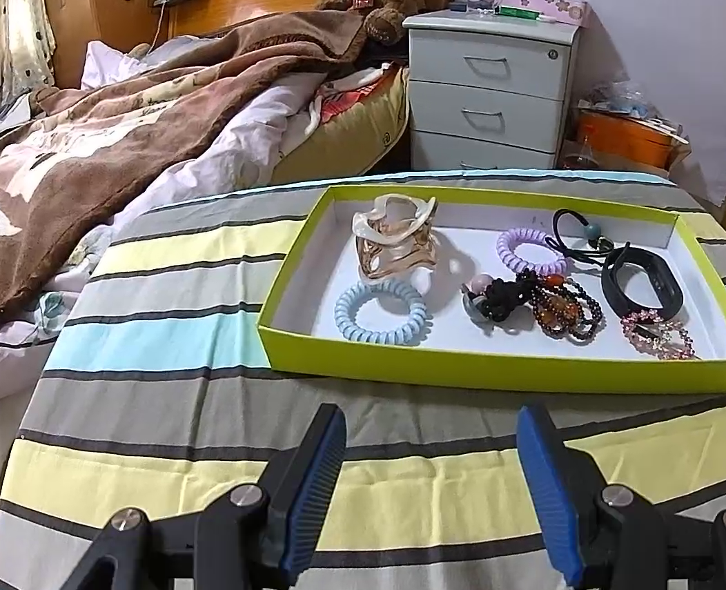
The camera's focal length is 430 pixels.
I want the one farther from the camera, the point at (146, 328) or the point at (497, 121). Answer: the point at (497, 121)
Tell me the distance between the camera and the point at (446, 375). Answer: about 20.3 centimetres
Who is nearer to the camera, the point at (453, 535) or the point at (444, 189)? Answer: the point at (453, 535)
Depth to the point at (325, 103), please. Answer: about 88.4 centimetres
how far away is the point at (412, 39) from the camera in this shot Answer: about 88.7 centimetres
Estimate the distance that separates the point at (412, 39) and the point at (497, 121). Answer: about 29.2 centimetres
